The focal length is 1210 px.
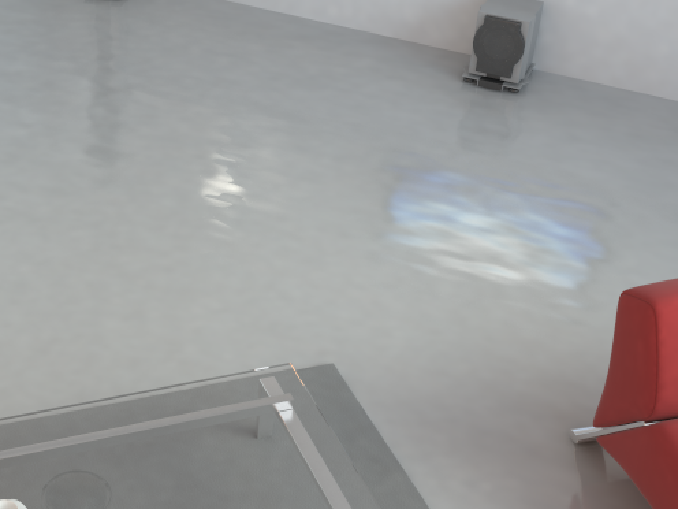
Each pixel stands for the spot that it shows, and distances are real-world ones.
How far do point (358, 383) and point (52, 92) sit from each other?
243 centimetres

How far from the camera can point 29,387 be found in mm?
3906

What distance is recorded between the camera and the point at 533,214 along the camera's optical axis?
512cm

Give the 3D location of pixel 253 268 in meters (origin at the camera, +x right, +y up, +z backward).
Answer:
(-0.33, -0.05, -4.60)

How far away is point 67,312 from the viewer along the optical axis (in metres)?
4.26

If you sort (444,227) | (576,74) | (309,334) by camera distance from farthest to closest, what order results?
(576,74)
(444,227)
(309,334)

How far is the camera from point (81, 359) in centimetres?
406

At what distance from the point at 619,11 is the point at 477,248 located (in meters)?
1.82

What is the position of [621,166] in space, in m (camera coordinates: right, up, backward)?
(1.24, 0.39, -5.54)

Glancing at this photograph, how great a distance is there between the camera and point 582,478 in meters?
3.84

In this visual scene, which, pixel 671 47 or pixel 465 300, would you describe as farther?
pixel 671 47

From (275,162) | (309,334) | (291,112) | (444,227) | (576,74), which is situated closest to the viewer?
(309,334)

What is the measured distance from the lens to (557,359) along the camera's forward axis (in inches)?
170

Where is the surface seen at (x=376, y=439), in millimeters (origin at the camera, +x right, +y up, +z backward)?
(115, -583, -3861)

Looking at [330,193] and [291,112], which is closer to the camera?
[330,193]

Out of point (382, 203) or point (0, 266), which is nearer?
point (0, 266)

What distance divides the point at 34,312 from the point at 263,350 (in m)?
0.83

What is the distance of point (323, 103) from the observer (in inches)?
228

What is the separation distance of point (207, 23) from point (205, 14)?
0.13 meters

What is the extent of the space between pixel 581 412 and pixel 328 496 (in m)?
1.19

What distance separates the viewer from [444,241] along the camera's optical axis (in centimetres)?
488

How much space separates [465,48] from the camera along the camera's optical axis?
640cm

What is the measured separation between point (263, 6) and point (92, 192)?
216 cm
